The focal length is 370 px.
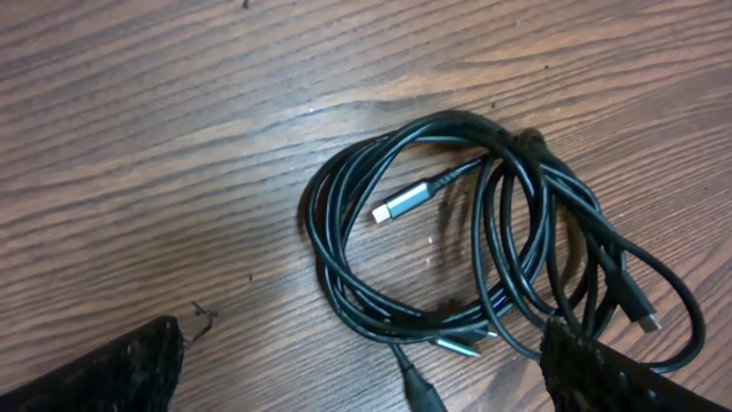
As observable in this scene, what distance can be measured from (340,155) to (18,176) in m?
0.130

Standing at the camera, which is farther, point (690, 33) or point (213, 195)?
point (690, 33)

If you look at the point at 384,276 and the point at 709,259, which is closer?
the point at 384,276

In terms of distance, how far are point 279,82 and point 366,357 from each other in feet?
0.453

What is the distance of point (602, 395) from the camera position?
2.84 inches

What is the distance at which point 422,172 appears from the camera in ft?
0.633

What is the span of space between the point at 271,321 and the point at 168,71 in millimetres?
121

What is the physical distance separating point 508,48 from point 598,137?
79 mm

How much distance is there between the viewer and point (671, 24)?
0.818ft

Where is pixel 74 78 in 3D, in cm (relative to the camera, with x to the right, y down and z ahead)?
(-12.3, -5.4, 15.4)

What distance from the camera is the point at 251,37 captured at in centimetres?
17.5

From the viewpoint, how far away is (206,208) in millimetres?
164

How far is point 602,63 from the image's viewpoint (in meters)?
0.231

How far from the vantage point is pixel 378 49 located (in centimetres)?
19.1

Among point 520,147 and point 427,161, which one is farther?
point 427,161

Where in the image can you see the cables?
[502,229]

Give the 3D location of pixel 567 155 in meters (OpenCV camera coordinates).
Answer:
(0.119, -0.030, 0.219)

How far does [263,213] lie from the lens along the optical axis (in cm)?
17.1
